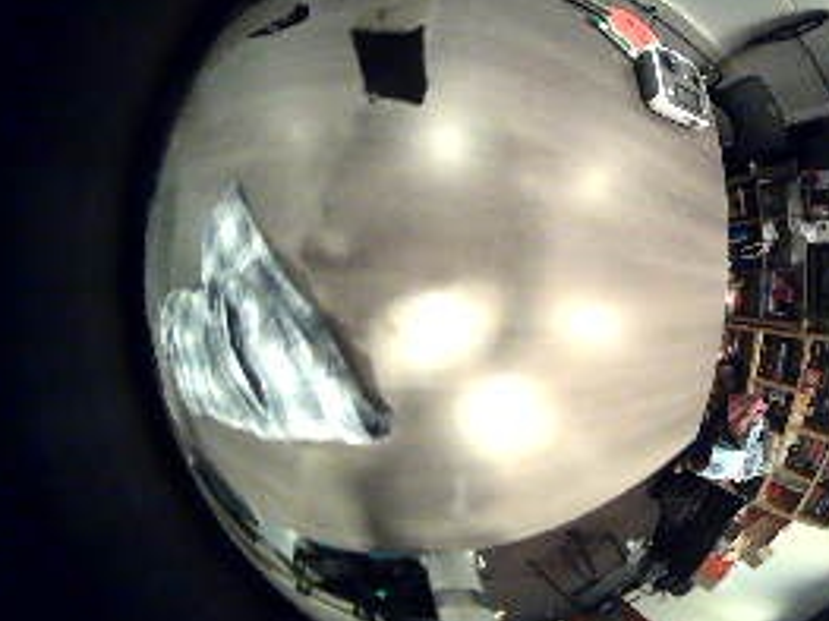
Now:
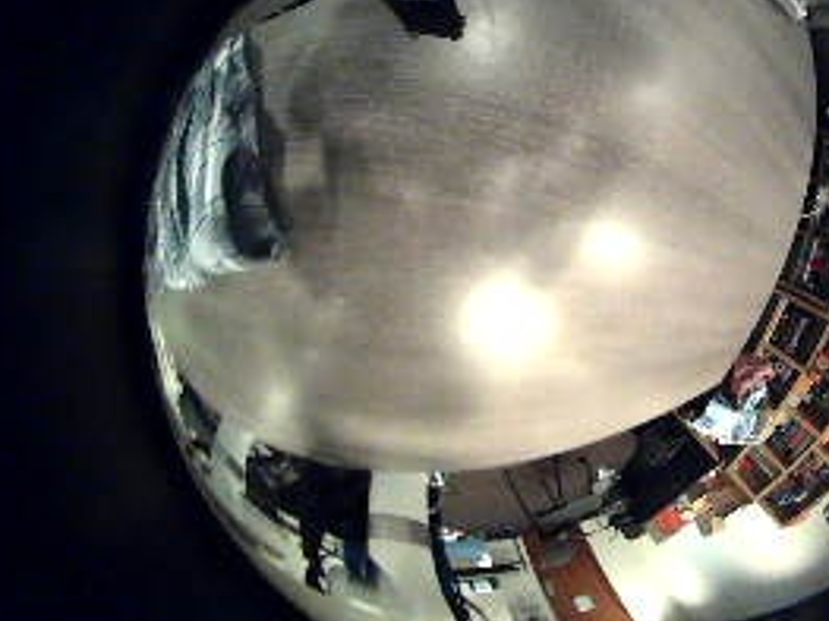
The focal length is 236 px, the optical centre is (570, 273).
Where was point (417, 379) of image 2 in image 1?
[477, 483]
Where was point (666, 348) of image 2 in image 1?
[635, 429]
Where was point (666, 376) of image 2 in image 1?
[643, 447]
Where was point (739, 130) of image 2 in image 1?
[653, 278]
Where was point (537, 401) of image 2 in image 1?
[554, 483]
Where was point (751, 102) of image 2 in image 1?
[661, 250]
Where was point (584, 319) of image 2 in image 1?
[573, 428]
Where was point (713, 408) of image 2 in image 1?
[718, 454]
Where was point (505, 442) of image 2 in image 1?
[537, 516]
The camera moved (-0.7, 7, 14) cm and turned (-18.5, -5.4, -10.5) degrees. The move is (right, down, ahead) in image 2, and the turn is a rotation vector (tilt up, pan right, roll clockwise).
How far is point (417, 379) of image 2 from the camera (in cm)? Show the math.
Match in image 1: (477, 483)
Lens distortion: too large to triangulate
Estimated depth ≈ 15.9 cm
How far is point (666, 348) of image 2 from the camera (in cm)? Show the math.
Match in image 1: (635, 429)
Lens distortion: too large to triangulate
Estimated depth ≈ 25.6 cm
